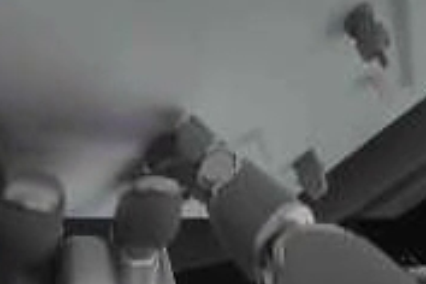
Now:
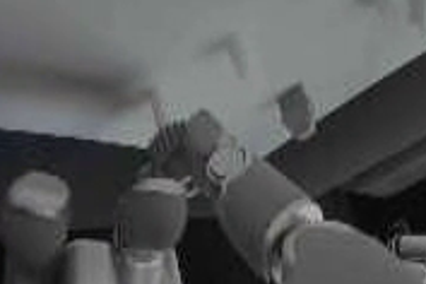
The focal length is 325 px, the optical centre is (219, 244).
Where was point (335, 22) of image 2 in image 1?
[340, 103]
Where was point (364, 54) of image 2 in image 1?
[365, 117]
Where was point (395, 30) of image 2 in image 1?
[392, 95]
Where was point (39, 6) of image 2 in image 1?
[115, 130]
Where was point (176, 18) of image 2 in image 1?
[216, 125]
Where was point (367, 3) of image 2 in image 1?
[365, 83]
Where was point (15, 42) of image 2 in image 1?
[93, 156]
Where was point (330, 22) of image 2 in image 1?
[336, 104]
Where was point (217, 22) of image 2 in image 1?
[247, 122]
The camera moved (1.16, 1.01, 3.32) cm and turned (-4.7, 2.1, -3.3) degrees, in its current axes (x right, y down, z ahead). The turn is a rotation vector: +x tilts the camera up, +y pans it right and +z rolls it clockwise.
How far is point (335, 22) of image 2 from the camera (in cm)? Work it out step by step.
Same point in image 1: (340, 103)
Lens distortion: too large to triangulate
Depth by eye ~ 13.9 cm
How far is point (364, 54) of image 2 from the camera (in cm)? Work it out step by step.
Same point in image 1: (365, 117)
Lens distortion: too large to triangulate
Depth by eye ~ 17.7 cm
